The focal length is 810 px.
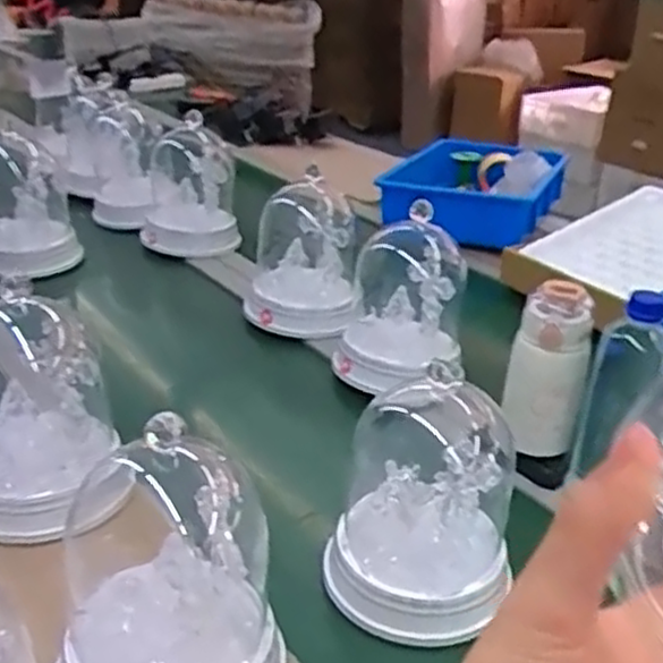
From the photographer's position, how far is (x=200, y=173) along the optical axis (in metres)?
1.301

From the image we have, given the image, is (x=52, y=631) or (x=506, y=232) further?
(x=506, y=232)

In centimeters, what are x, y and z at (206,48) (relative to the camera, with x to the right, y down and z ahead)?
(-40.7, -92.7, 270.4)

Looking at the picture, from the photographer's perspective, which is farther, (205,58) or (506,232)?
(205,58)

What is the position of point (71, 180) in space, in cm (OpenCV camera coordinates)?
(-45.7, -26.6, 146.0)

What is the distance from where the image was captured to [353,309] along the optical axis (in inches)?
40.47

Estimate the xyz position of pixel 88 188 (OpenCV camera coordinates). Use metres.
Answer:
(-0.433, -0.255, 1.478)

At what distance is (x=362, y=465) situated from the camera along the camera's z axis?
66.0 cm

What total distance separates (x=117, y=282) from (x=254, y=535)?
80.0cm

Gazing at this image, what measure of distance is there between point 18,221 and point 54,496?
2.258 ft

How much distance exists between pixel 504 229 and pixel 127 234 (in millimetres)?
617

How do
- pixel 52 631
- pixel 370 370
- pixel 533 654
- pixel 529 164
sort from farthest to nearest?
pixel 529 164 > pixel 370 370 > pixel 52 631 > pixel 533 654

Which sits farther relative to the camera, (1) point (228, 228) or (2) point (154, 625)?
(1) point (228, 228)

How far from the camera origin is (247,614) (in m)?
0.559

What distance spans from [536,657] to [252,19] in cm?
279.8

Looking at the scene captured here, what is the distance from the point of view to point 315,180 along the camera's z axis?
3.387ft

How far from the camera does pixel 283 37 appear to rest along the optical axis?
281.7 cm

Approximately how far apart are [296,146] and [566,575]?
1.884m

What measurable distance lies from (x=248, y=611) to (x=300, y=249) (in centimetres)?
61.9

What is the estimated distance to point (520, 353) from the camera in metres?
0.762

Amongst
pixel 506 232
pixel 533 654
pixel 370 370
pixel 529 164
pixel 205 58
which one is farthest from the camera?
pixel 205 58

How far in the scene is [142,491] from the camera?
0.689 meters

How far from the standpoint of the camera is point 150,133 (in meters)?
1.371
